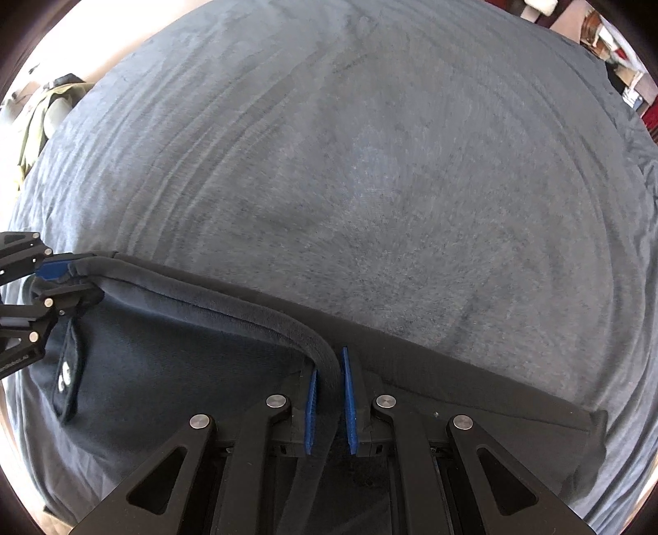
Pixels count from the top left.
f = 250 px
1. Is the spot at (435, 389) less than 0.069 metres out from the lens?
No.
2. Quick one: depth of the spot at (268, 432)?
0.063 metres.
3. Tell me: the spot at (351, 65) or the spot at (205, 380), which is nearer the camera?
The spot at (205, 380).
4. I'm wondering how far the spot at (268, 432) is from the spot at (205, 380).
0.093 metres.
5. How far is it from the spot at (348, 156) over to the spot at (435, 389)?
0.154 metres.
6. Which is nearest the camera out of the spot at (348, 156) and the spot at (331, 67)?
The spot at (348, 156).
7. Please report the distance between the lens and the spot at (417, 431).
0.062 metres.
